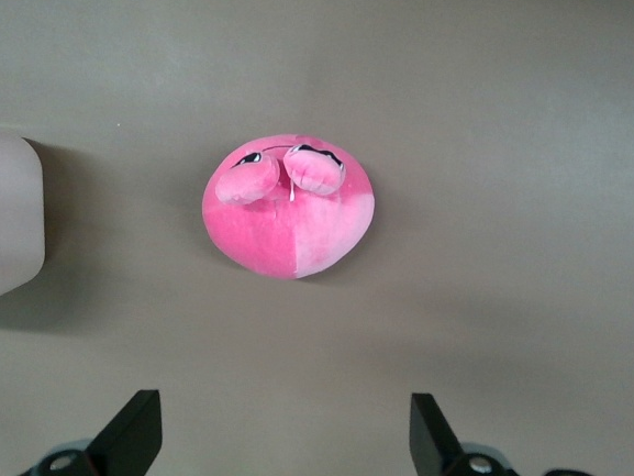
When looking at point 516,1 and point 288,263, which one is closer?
point 288,263

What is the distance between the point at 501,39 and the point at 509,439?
530mm

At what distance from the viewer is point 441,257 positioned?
0.55 m

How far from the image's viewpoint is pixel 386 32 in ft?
1.66

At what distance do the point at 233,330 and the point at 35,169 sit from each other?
1.041 ft

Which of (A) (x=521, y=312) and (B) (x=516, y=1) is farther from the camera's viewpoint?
(A) (x=521, y=312)

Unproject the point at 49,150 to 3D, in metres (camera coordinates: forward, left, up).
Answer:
(0.543, 0.342, 0.112)

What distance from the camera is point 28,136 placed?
541mm

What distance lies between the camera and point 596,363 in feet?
1.86

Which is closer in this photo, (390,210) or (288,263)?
(288,263)

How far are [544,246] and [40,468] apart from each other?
568 millimetres

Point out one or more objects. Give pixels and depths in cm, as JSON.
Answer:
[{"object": "box", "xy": [2, 228], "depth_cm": 45.4}]

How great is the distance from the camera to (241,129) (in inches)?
20.88

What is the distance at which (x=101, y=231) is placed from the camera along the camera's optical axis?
1.836 feet

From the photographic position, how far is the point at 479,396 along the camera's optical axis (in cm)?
58.0

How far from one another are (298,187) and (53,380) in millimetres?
486

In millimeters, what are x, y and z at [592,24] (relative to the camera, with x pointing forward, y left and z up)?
(495, -321, 248)

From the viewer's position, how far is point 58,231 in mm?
562
